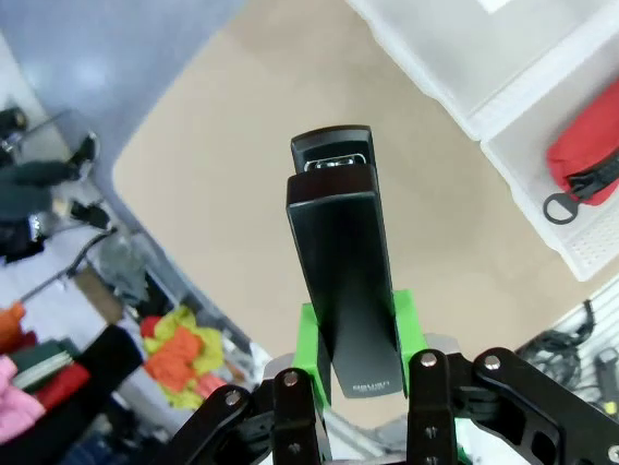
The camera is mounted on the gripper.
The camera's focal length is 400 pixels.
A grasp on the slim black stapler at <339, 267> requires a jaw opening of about 2.6 cm.
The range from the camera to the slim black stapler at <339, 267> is 11.7 cm.
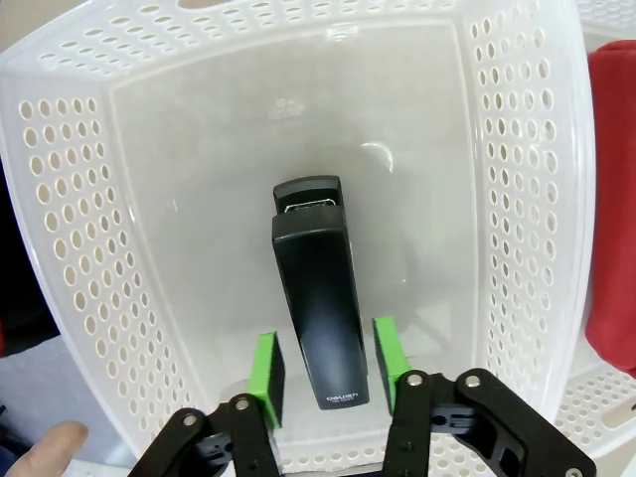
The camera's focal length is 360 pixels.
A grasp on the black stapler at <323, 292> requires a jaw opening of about 2.7 cm.
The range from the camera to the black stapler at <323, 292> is 13.8 cm.
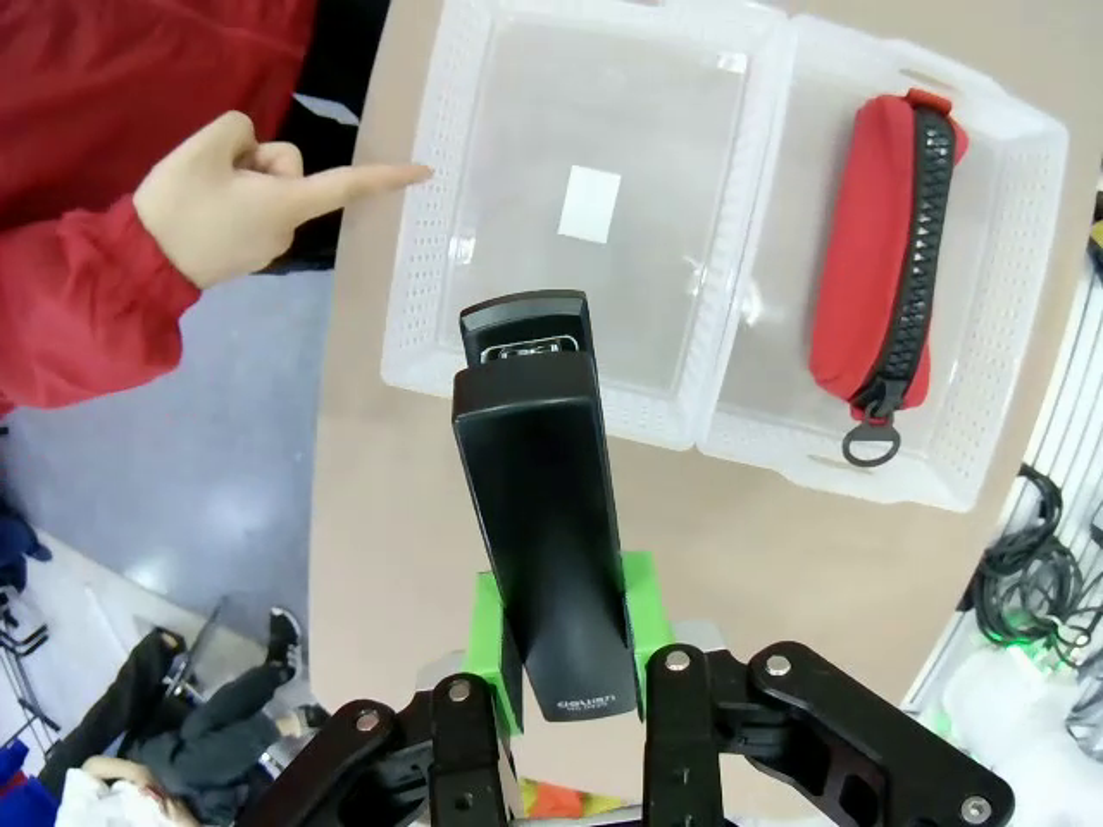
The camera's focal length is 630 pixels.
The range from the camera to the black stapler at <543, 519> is 11.8 cm.
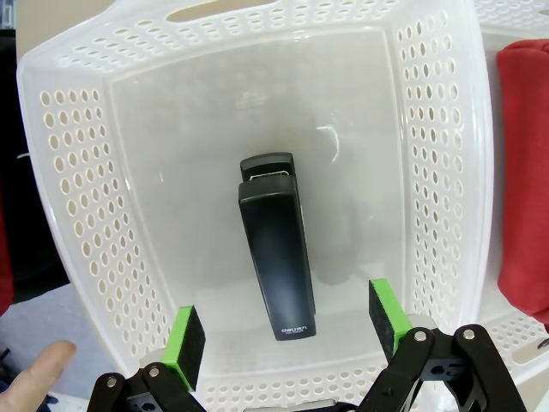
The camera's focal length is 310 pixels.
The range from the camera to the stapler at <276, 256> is 16.1 cm.
